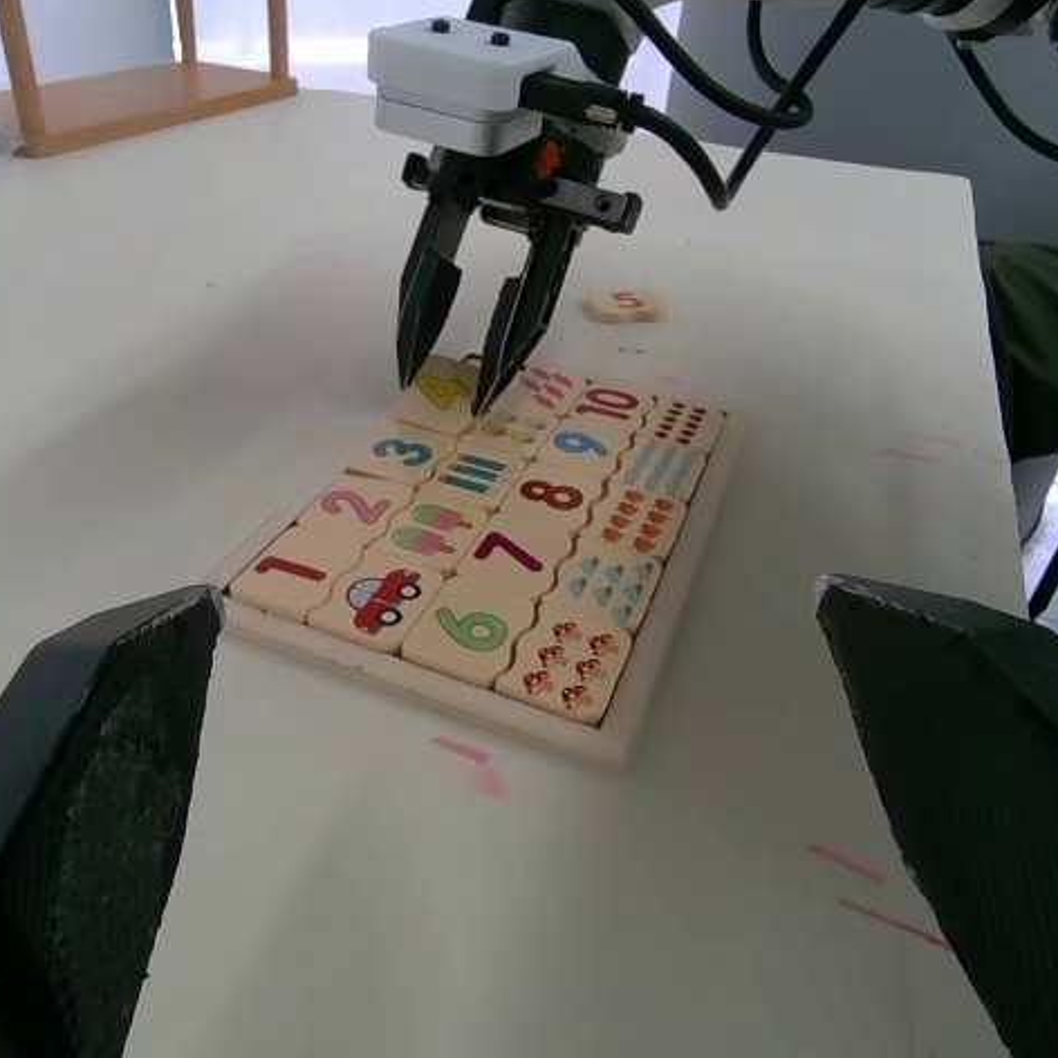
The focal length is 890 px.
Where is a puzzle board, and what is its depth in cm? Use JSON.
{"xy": [492, 565], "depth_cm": 26.5}
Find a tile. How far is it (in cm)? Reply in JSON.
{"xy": [467, 633], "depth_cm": 24.1}
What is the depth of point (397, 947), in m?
0.171
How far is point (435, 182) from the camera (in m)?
0.316
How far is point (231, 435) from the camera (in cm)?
32.4
